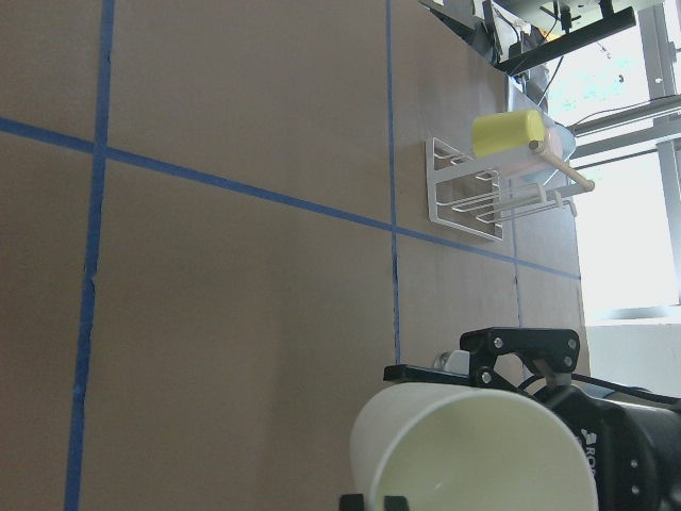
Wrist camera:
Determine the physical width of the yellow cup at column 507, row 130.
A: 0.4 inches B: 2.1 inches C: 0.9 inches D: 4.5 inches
B
